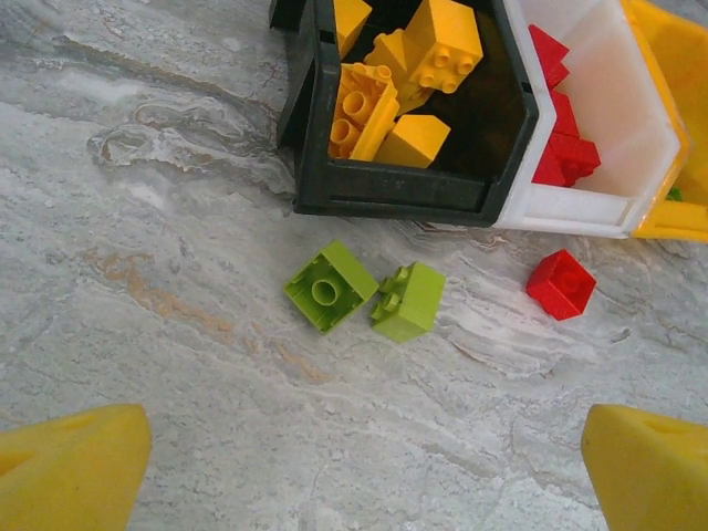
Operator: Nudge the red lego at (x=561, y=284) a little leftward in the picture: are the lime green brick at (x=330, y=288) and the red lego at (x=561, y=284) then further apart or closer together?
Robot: Closer together
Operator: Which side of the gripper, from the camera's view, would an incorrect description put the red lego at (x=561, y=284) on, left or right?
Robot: Left
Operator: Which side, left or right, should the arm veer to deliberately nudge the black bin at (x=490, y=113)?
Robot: Right
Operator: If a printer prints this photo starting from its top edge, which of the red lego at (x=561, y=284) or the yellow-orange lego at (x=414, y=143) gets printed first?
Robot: The yellow-orange lego
